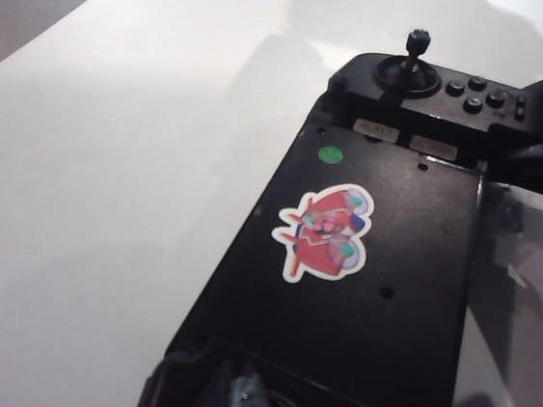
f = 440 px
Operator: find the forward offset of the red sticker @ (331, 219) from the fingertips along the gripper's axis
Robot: 3 in.
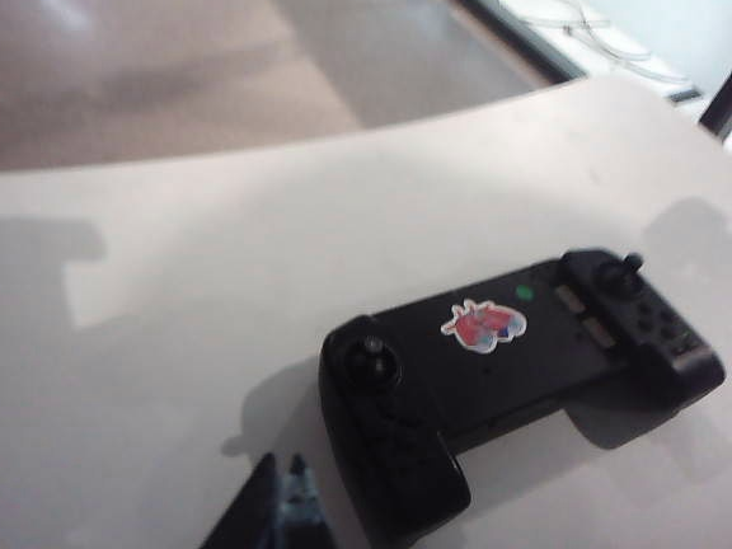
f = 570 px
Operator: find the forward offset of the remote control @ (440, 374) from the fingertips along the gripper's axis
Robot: 7 in.
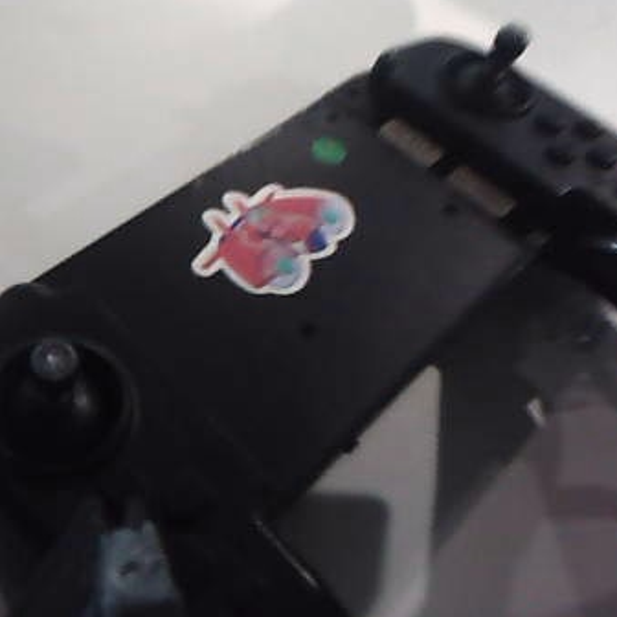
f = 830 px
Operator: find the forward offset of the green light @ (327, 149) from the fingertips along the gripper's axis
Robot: 6 in.
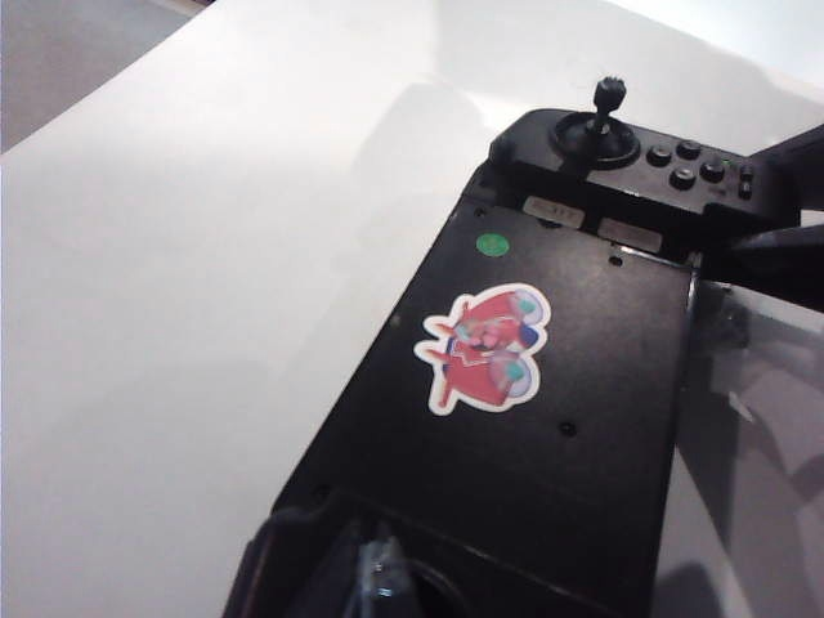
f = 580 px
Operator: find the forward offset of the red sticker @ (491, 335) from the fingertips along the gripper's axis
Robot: 3 in.
